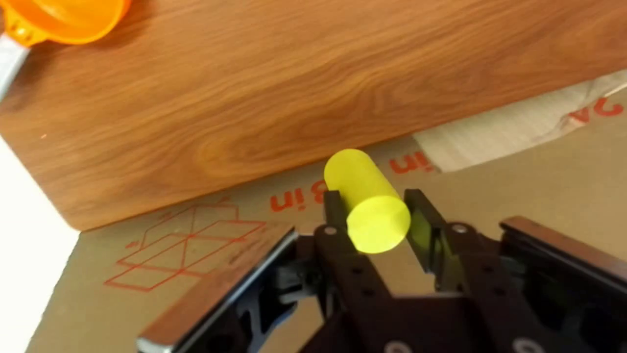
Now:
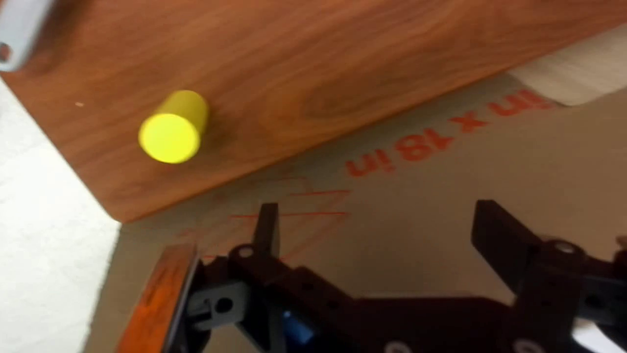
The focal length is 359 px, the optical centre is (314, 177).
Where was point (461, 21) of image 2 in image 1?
[358, 97]
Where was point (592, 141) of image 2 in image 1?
[449, 205]
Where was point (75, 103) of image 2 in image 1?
[41, 135]
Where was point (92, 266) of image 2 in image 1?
hidden
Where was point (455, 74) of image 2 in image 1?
[356, 136]
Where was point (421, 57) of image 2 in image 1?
[325, 121]
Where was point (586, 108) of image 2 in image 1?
[457, 175]
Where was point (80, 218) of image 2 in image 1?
hidden
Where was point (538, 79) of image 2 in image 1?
[431, 144]
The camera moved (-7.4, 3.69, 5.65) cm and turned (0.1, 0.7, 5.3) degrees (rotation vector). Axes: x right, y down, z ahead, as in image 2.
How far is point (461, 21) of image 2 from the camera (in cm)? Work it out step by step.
Match in image 1: (358, 97)
Lens distortion: small
With the camera's turn undone = (358, 97) rotated by (-0.1, -0.7, -5.3) degrees = (346, 94)
Parallax in x = 346 - 461 = -115 px
Pixels from centre = 346 - 314 = 32 px
Depth = (focal length * move right - pixels from centre * move ahead) / parallax = (359 * (-7.4) - 32 * 5.65) / (-115) = (-2656.6 - 180.8) / (-115) = -2837.4 / (-115) = 24.7 cm
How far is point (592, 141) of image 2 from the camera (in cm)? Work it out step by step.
Match in image 1: (449, 205)
Lens distortion: small
With the camera's turn undone = (449, 205) rotated by (-0.1, -0.7, -5.3) degrees = (446, 193)
Parallax in x = 446 - 592 = -146 px
Pixels from centre = 446 - 314 = 132 px
Depth = (focal length * move right - pixels from centre * move ahead) / parallax = (359 * (-7.4) - 132 * 5.65) / (-146) = (-2656.6 - 745.8) / (-146) = -3402.4 / (-146) = 23.3 cm
